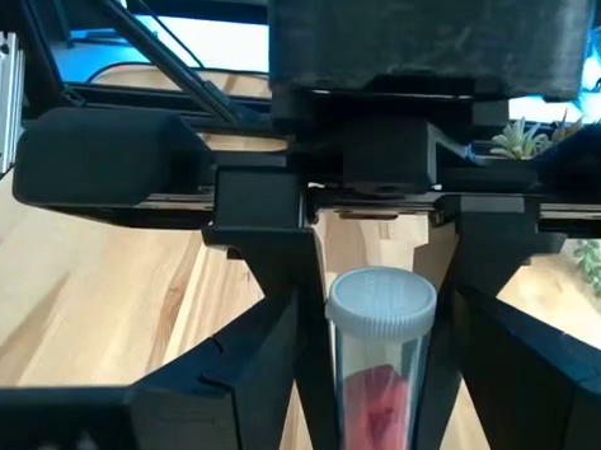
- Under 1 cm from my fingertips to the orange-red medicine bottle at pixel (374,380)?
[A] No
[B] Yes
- [A]
